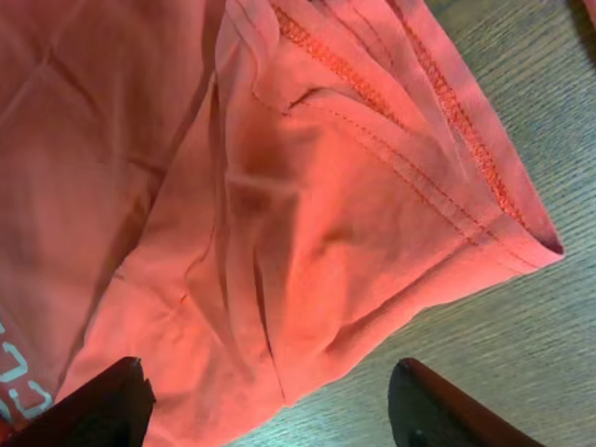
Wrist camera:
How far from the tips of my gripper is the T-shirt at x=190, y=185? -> 12.5 cm
